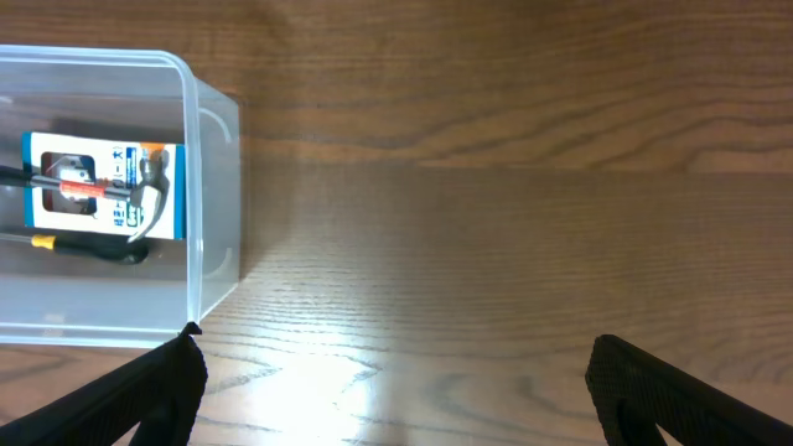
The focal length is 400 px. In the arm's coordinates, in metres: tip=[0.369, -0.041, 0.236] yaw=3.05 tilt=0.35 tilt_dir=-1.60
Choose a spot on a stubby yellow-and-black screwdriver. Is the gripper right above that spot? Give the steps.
Stubby yellow-and-black screwdriver: at (108, 248)
Where the gripper would land: (401, 239)
Gap right in the picture ≈ -0.246 m
Gap up in the picture ≈ -0.008 m
Picture right, in the arm's axes = (cos(yaw), sin(yaw)) = (cos(3.05), sin(3.05)) = (-0.996, 0.091)
Picture up, in the arm's axes = (-sin(yaw), cos(yaw)) = (-0.091, -0.996)
Move = gap right * picture right + gap up * picture up = -0.246 * (-0.996, 0.091) + (-0.008) * (-0.091, -0.996) = (0.246, -0.014) m
New position = tip + move = (0.369, -0.041) + (0.246, -0.014) = (0.615, -0.055) m
Length of the move = sqrt(0.246^2 + (-0.014)^2) = 0.246 m
Lined up (within 0.02 m)? 0.246 >= 0.02, so no
